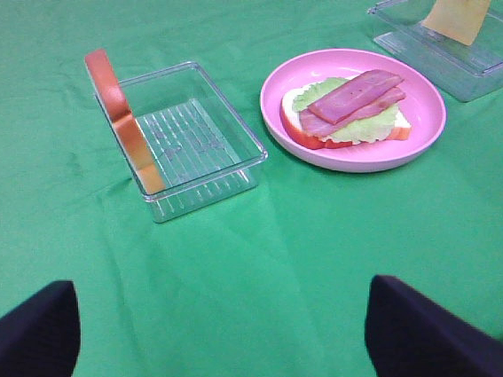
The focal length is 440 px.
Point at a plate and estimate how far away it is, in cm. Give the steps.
Position in the image: (422, 106)
Opposite edges: (262, 110), (445, 110)
Size in the image = 445 − 262 = 183 px
Actual size ≈ 20.7 cm
Depth = focal length × actual size / size in the image = 440 × 20.7 / 183 = 49.8 cm
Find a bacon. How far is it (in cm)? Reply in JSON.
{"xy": [373, 83], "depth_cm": 51.9}
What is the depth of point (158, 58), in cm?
64.2
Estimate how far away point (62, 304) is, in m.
0.11
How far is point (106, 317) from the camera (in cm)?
38.2
